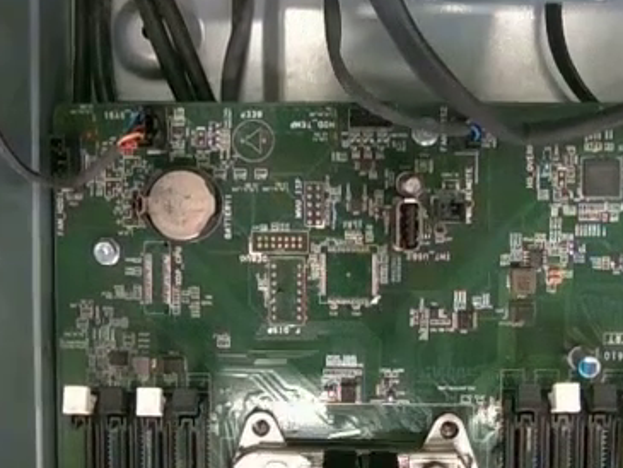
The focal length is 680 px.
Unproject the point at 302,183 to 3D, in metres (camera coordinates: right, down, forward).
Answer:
(-0.002, -0.015, 0.200)

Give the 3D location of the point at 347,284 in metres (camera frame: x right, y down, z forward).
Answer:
(0.011, 0.015, 0.201)

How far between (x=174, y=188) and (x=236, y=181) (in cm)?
1.8

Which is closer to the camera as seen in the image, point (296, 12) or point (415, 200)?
point (415, 200)

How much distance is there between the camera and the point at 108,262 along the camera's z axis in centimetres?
20.3

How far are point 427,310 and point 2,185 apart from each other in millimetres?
123

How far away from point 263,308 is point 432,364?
53mm

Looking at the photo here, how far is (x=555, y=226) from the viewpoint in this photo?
0.647 feet

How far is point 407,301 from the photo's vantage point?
20.0 centimetres

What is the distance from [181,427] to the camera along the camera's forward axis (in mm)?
200

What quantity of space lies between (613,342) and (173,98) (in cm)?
15.4

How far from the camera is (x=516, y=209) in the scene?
197 mm

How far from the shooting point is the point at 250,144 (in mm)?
200

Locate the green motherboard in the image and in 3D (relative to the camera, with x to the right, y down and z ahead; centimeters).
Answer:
[345, 263], at (1.0, 0.9, 20.1)

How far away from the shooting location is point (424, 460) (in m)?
0.20

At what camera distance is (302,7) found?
0.692ft
